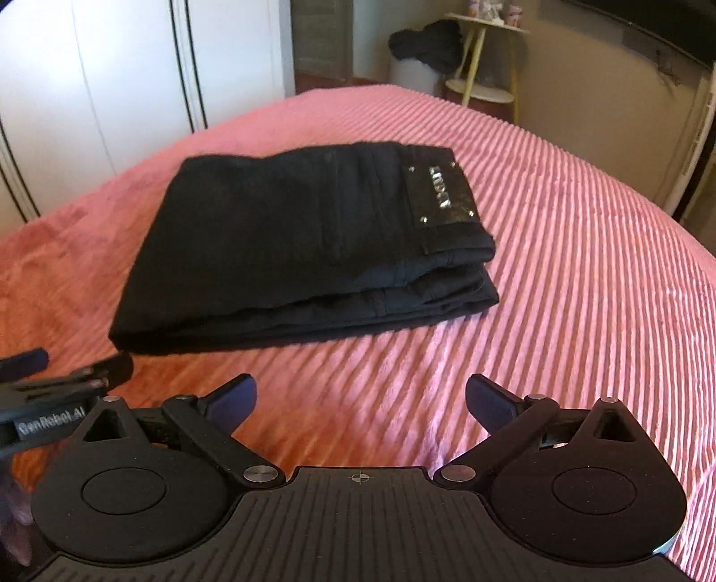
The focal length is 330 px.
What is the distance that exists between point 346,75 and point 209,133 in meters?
2.733

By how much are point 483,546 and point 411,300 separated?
0.714ft

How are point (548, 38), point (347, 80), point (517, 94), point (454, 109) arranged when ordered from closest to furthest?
point (454, 109) → point (548, 38) → point (517, 94) → point (347, 80)

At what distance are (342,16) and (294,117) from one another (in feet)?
8.820

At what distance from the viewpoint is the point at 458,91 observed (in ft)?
5.348

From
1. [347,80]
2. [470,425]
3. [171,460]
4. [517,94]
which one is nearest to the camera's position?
[171,460]

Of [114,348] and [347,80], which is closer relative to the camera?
[114,348]

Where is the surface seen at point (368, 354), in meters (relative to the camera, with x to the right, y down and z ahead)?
(0.004, 0.041, 0.254)

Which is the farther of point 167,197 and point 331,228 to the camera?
point 167,197

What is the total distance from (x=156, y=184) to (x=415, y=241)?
1.330 feet

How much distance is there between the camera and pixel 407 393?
0.232 m

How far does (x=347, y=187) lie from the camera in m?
0.314

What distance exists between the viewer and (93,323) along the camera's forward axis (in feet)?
0.850

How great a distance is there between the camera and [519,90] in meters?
1.666

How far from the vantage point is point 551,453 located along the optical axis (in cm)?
5.9

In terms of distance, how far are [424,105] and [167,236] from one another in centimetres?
58.7

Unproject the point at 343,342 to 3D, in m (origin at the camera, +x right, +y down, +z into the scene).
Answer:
(-0.016, 0.033, 0.261)

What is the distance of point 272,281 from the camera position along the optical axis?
248mm

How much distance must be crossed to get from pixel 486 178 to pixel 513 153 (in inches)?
5.37

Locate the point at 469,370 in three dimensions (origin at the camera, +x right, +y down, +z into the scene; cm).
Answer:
(8.1, 5.4, 24.5)

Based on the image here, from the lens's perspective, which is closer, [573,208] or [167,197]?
[167,197]

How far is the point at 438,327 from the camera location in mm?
269

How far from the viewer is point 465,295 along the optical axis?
0.864ft
